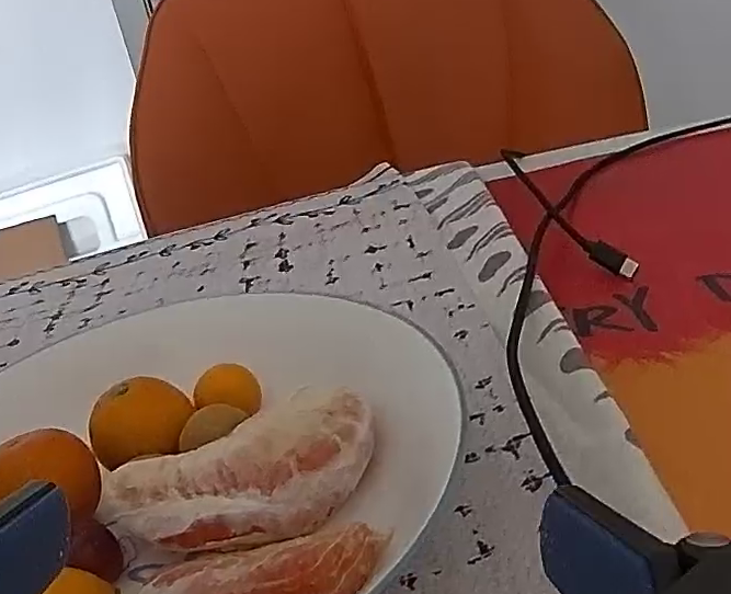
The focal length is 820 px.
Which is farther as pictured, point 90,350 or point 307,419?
point 90,350

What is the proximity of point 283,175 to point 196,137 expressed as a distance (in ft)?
0.28

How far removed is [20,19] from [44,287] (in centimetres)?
127.5

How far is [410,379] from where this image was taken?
24.9 centimetres

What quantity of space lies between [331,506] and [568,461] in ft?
0.23

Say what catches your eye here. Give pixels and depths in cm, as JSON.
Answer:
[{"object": "round white ceramic plate", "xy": [421, 386], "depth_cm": 24.2}]

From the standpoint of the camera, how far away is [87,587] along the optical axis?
8.09 inches

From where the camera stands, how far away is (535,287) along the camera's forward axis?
32.1 centimetres

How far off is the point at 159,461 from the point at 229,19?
1.881 ft

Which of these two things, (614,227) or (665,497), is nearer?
(665,497)

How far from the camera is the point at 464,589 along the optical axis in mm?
207

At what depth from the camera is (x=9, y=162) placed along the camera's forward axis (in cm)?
162.4

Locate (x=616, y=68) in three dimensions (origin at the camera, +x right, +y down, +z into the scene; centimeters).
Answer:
(23.2, -20.8, 70.7)

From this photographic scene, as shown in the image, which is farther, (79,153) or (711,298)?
(79,153)

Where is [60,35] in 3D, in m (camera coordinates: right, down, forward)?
(-0.617, -0.539, 1.537)

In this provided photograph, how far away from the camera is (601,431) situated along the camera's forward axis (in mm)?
237

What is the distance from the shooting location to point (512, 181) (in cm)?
44.5

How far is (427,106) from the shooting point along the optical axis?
762 millimetres
